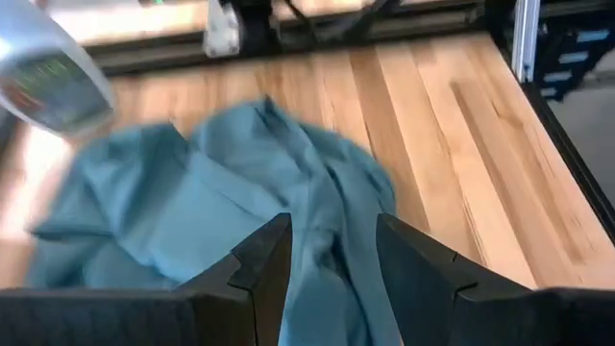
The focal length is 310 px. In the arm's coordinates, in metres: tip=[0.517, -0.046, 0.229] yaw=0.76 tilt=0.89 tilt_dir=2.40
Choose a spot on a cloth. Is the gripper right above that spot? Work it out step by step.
Cloth: at (167, 196)
Spot straight below the gripper: (342, 309)
Offset right in the picture: about -0.190 m
Offset up in the picture: about 0.120 m
Picture right, in the arm's axes = (cos(yaw), sin(yaw)) = (cos(0.76), sin(0.76)) = (0.725, 0.689)
Picture up, in the arm's axes = (-sin(yaw), cos(yaw)) = (-0.689, 0.725)
Move = offset right * picture right + offset up * picture up = -0.190 * (0.725, 0.689) + 0.120 * (-0.689, 0.725) = (-0.220, -0.044) m
Goal = tip + move = (0.517, -0.046) + (-0.220, -0.044) = (0.297, -0.090) m
Distance to move = sqrt((-0.220)^2 + (-0.044)^2) = 0.224 m
Lined up (within 0.02 m)? 0.224 >= 0.02, so no
